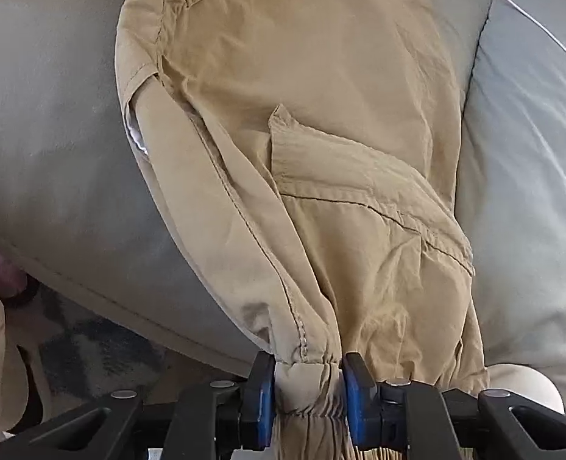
I need to know if pixel (325, 117) is closer than 20 cm to the camera. (Y/N) Answer: N.
Distance from camera to pixel (293, 250) minus distance to pixel (544, 424): what is it? Tell me briefly. Answer: About 7 cm further away.
Depth to pixel (181, 184), please. Tell me briefly. Answer: 13 cm or so.
Tell me how far into the scene pixel (28, 130) sits, measured from the camera. Tell me briefly. Answer: Approximately 19 cm.
Estimate how far from the lens pixel (50, 448) is. Tell me briefly. Answer: Looks like 7 cm.
How far away does pixel (196, 452) sit from the point where this was shot? Tell me briefly. Answer: Looks like 7 cm.
